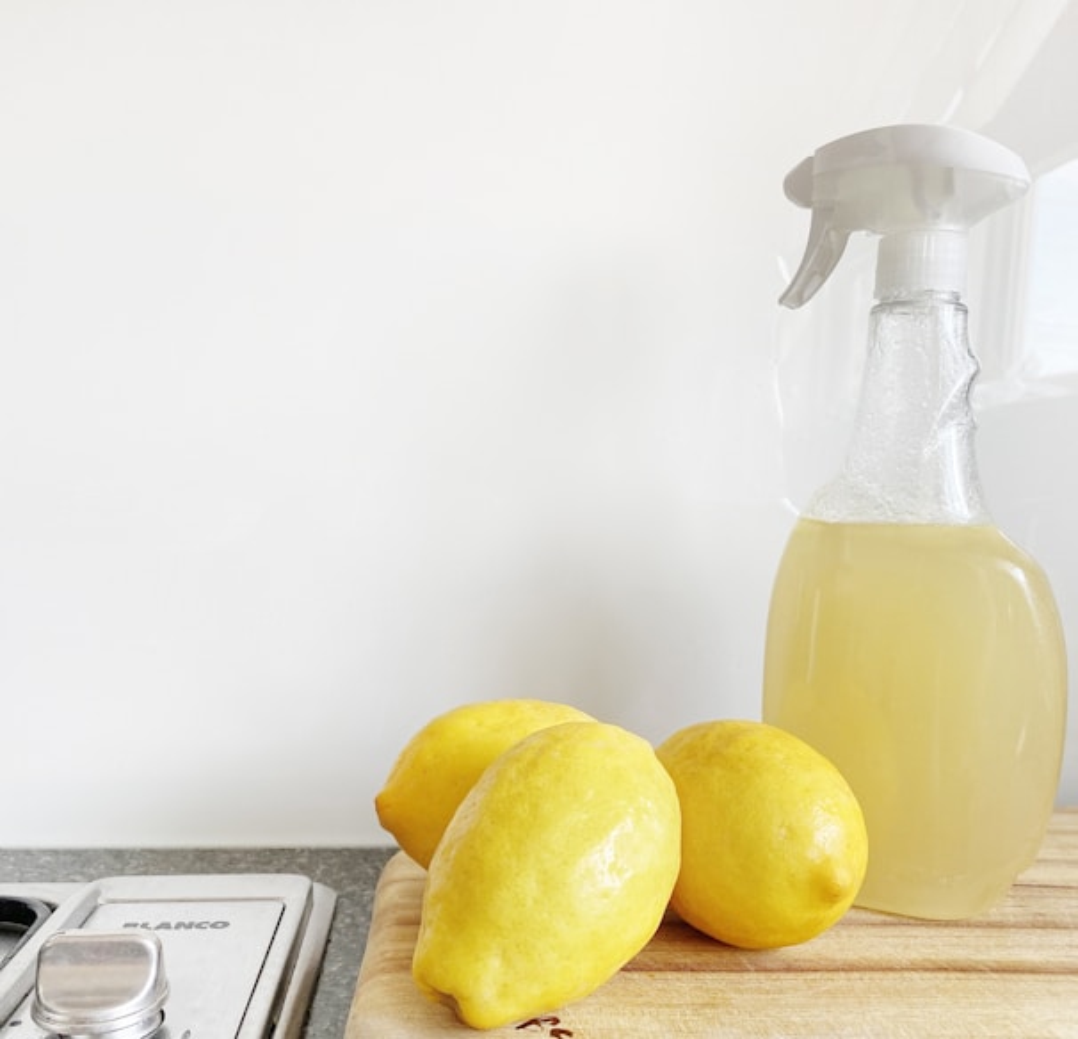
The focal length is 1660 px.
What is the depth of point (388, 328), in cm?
68.9
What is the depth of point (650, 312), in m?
0.69
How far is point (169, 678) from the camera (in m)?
0.70
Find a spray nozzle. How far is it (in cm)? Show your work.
Position in the image: (901, 203)
Edges: (810, 232), (1023, 164)
Apparent size = √((1023 - 810)² + (232 - 164)²) = 224 px
True size ≈ 8.1 cm
Depth = focal length × true size / apparent size = 1660 × 8.1 / 224 = 60.0 cm
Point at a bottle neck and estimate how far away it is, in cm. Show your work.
Position in the image: (911, 420)
Edges: (897, 522), (931, 292)
Apparent size = √((931 - 897)² + (522 - 292)²) = 232 px
True size ≈ 8.6 cm
Depth = focal length × true size / apparent size = 1660 × 8.6 / 232 = 61.5 cm
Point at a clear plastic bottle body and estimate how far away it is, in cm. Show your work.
Position in the image: (924, 636)
Edges: (886, 305), (950, 913)
Apparent size = √((950 - 886)² + (913 - 305)²) = 611 px
True size ≈ 21.9 cm
Depth = focal length × true size / apparent size = 1660 × 21.9 / 611 = 59.5 cm
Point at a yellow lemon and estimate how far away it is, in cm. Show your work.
Position in the image: (548, 876)
Edges: (456, 1011), (641, 740)
Apparent size = √((641 - 456)² + (1011 - 740)²) = 328 px
True size ≈ 10.0 cm
Depth = focal length × true size / apparent size = 1660 × 10.0 / 328 = 50.6 cm
